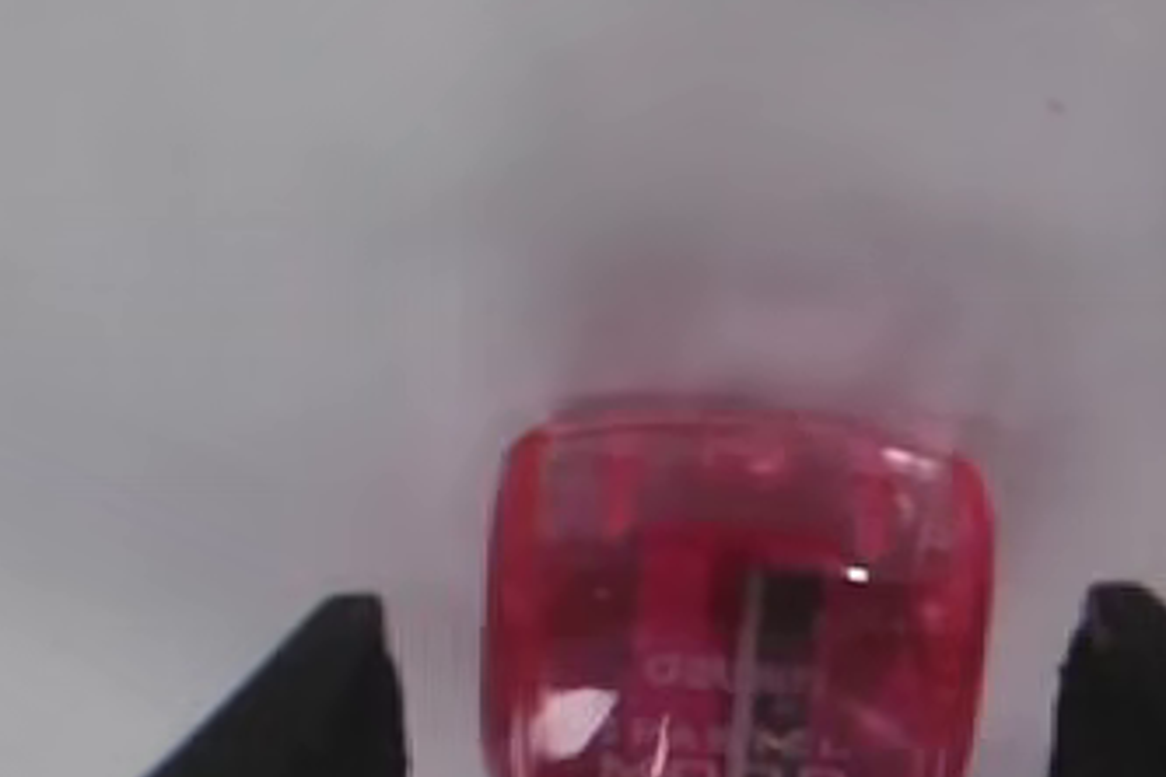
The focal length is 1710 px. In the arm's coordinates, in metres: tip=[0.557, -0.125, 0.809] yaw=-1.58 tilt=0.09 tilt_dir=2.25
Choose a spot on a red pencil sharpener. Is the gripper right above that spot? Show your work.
Red pencil sharpener: pixel (737, 670)
Where the gripper would land: (719, 640)
Offset right in the picture ≈ 0.001 m
Offset up in the picture ≈ -0.002 m
Picture right, in the arm's axes = (cos(yaw), sin(yaw)) = (cos(-1.58), sin(-1.58)) = (-0.009, -1.000)
Picture up, in the arm's axes = (-sin(yaw), cos(yaw)) = (1.000, -0.009)
Move = offset right * picture right + offset up * picture up = 0.001 * (-0.009, -1.000) + (-0.002) * (1.000, -0.009) = (-0.002, -0.001) m
Target = tip + move = (0.557, -0.125) + (-0.002, -0.001) = (0.555, -0.126) m
Distance to move = sqrt((-0.002)^2 + (-0.001)^2) = 0.002 m
Lined up (within 0.02 m)? 0.002 < 0.02, so yes
